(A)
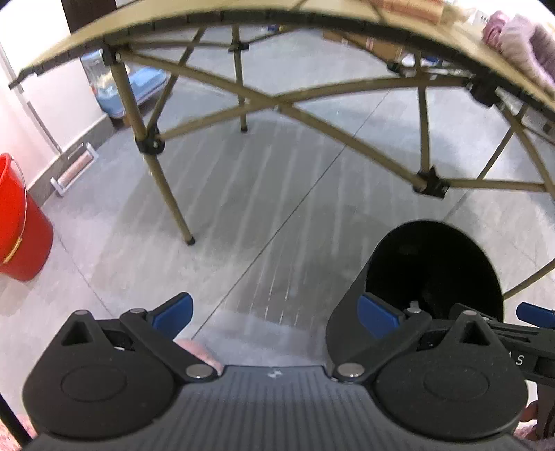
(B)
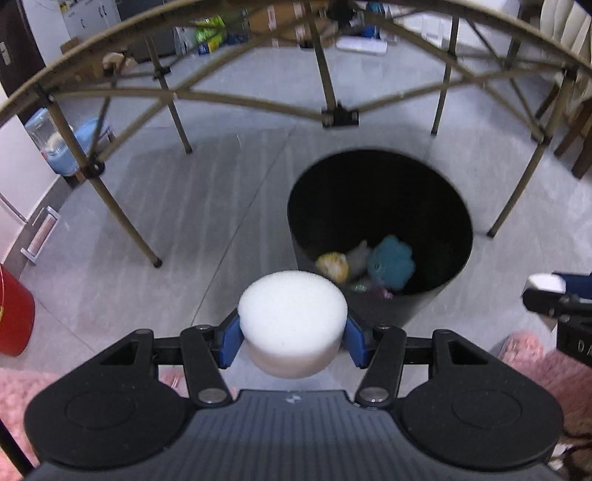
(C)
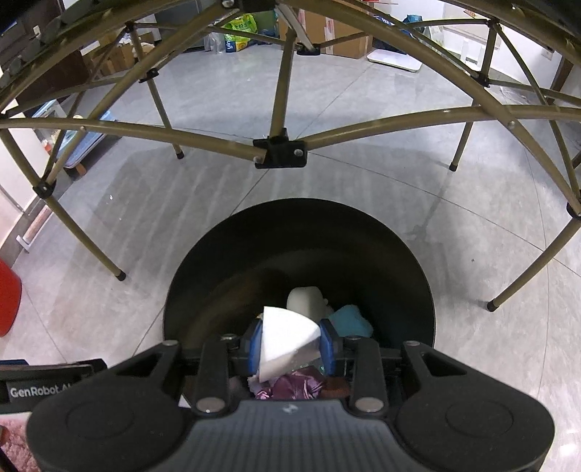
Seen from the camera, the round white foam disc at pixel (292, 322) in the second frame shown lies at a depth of 0.122 meters.
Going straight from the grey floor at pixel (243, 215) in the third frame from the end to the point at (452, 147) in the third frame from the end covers 0.839 meters.
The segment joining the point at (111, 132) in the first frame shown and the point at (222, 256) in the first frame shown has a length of 0.737 meters.
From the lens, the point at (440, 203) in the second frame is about 0.337 meters away.
